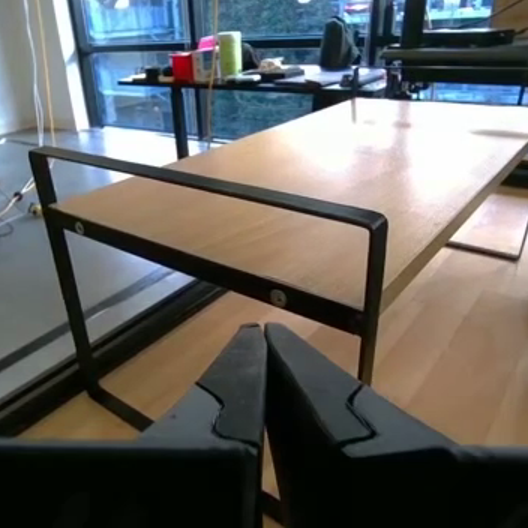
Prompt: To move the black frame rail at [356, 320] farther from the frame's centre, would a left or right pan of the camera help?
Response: left

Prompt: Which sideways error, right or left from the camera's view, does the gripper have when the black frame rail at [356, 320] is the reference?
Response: left

